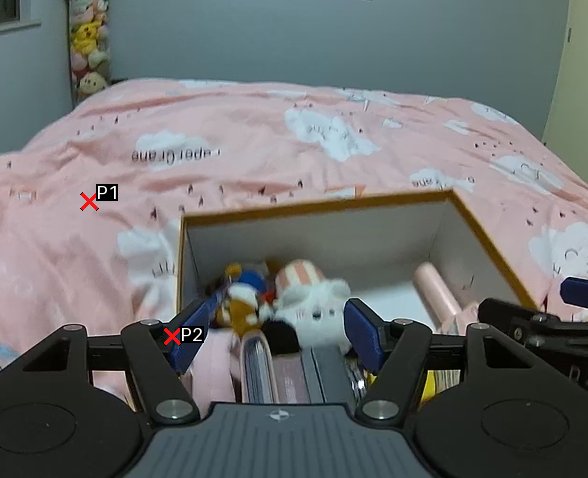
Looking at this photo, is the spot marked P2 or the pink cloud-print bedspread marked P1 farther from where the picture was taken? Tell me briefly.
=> The pink cloud-print bedspread marked P1 is deeper.
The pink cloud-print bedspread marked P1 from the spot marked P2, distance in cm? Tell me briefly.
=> Roughly 42.9 cm in a straight line.
